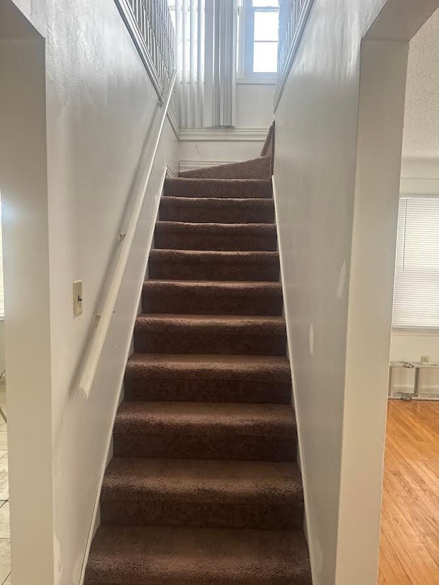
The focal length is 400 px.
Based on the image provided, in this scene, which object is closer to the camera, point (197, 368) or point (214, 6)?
point (197, 368)

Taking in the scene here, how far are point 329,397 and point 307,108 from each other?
1230mm

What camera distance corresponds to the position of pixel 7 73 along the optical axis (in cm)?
104

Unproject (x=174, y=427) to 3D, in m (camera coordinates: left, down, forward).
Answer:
(0.21, 0.62, 1.82)

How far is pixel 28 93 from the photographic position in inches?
40.7

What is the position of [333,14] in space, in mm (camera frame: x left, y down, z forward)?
(-360, -880, 1264)

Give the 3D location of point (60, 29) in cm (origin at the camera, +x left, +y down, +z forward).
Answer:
(45, -74, 112)

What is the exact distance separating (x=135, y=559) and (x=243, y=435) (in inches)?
25.2

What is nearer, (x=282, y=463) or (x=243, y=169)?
(x=282, y=463)

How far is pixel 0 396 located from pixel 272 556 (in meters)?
3.31

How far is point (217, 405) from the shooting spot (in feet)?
6.59

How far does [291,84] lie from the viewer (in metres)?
2.20

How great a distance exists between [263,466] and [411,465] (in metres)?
1.71

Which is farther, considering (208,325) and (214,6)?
(214,6)

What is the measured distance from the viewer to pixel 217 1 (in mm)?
4047

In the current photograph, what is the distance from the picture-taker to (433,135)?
3332 mm

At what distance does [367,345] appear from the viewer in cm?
106

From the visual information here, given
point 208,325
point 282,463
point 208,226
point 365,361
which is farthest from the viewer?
point 208,226

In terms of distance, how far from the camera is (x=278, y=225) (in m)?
2.71

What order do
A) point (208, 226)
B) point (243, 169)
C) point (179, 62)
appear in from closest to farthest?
point (208, 226) → point (243, 169) → point (179, 62)

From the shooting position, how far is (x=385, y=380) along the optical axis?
1062 millimetres

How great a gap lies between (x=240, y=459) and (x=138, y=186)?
4.85ft

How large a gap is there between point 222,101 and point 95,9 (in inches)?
121
